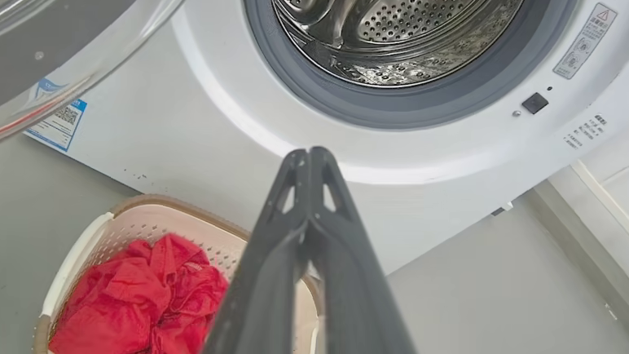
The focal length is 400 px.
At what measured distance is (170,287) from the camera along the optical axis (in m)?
0.482

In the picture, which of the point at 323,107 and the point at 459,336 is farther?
the point at 459,336

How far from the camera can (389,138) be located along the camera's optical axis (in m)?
0.526

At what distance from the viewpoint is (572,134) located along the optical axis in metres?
0.474

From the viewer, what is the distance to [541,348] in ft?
3.677

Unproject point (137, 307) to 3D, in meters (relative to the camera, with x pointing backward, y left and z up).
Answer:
(-0.446, 0.191, -0.140)

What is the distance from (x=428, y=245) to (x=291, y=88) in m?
0.339

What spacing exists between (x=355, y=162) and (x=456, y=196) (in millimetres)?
149

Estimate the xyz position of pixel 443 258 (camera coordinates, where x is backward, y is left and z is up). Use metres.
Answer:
(-1.082, -0.339, -0.215)

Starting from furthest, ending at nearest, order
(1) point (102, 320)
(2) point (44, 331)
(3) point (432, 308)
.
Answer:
(3) point (432, 308) → (1) point (102, 320) → (2) point (44, 331)

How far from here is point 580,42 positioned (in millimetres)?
416

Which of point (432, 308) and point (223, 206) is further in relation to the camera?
point (432, 308)

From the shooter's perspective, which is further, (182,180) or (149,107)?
(182,180)

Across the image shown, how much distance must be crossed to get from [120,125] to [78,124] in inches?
2.46

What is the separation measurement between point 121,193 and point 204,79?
26.5cm

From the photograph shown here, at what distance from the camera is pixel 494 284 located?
1.164 metres

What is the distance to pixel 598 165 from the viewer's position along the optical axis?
180.6 cm

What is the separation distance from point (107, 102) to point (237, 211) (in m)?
0.241

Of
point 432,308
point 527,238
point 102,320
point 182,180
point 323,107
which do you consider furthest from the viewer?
point 527,238

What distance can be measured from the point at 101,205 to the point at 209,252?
0.185 meters

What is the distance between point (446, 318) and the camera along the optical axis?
3.111 feet

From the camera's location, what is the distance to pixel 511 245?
1.375m

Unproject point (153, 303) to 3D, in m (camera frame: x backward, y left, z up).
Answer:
(-0.455, 0.177, -0.138)
